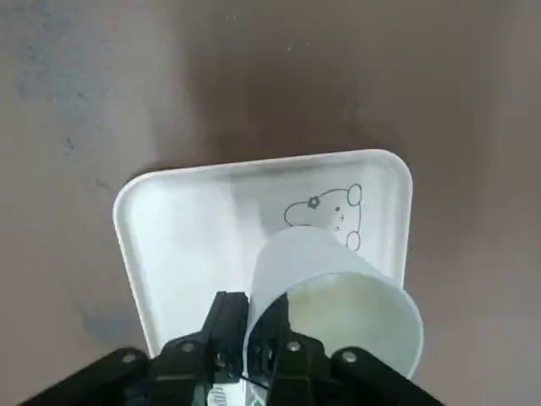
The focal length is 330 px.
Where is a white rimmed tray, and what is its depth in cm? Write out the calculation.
Location: (194, 227)
Edges: (127, 271), (412, 191)
Apparent size = √((412 - 127)² + (271 - 191)²) = 296 px
Actual size ≈ 22.9 cm
Depth = focal length · actual size / apparent size = 330 · 22.9 / 296 = 25.5 cm
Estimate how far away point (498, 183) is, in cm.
27.4
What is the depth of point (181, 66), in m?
0.208
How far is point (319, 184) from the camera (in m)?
0.250
